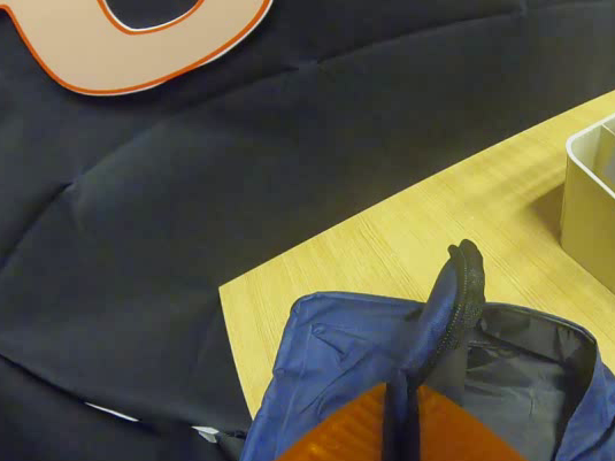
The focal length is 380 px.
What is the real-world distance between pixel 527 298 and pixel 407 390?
0.42 m

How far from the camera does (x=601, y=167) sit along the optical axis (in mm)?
380

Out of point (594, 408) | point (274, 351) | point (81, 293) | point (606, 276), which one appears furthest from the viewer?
point (274, 351)

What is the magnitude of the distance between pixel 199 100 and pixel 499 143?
1.921 ft

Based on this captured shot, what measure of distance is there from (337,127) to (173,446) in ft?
2.19

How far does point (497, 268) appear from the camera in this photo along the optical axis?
497 millimetres

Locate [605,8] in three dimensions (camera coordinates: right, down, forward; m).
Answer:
(0.540, -0.514, 0.409)

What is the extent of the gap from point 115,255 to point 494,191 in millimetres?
652

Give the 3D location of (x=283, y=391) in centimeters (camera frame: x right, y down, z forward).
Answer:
(-3.5, 20.4, 38.0)

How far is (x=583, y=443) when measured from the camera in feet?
0.76

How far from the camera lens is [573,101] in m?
0.63

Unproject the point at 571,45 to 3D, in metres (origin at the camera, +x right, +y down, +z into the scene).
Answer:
(0.474, -0.414, 0.479)

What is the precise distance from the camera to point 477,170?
645mm

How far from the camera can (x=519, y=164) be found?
24.15 inches

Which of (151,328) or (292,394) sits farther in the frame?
(151,328)

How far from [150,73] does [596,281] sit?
66.7 centimetres

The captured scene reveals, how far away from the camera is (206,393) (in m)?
0.67

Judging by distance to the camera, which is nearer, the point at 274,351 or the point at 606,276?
the point at 606,276

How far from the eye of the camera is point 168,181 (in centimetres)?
48.6

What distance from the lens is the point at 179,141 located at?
45.0 centimetres

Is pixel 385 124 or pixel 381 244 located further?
pixel 381 244

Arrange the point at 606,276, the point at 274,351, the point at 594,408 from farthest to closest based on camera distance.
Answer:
the point at 274,351
the point at 606,276
the point at 594,408

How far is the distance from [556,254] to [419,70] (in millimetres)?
379
